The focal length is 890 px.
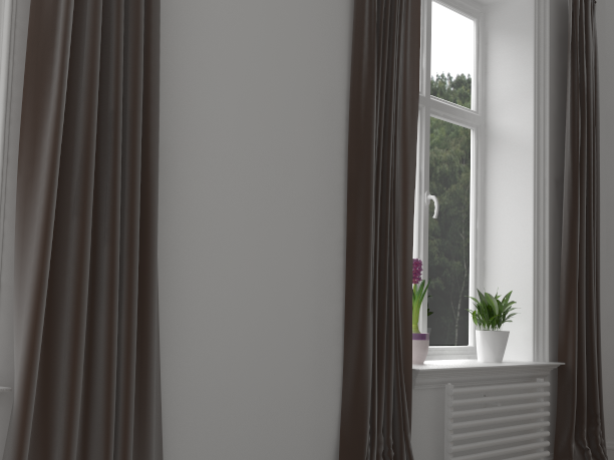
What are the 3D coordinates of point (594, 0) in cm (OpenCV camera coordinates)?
(159, -127, 502)

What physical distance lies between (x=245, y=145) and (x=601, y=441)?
9.20ft

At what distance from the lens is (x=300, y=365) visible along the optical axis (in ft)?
10.5

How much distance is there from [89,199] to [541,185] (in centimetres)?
299

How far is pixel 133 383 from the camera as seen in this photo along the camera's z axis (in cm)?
239

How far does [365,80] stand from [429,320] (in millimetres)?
1513

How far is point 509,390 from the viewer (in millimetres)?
4128

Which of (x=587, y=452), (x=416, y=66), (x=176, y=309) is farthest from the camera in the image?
(x=587, y=452)

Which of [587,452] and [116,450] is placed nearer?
[116,450]

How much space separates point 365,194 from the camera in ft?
11.2

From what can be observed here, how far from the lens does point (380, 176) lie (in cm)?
351

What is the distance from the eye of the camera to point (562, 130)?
193 inches

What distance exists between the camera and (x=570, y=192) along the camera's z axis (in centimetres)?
472

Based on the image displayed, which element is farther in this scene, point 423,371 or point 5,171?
point 423,371

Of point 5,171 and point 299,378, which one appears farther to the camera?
point 299,378

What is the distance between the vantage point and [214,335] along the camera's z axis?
2882 mm

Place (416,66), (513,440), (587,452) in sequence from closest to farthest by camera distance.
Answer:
(416,66) < (513,440) < (587,452)

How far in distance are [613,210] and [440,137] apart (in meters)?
1.30

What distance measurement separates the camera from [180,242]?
9.14 feet

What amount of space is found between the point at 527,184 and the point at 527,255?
1.20 feet

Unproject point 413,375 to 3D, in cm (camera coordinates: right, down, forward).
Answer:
(44, 59, 367)

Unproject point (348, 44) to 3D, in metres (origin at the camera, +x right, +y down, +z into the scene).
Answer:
(0.16, -0.72, 3.49)

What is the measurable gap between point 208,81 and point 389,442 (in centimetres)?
154
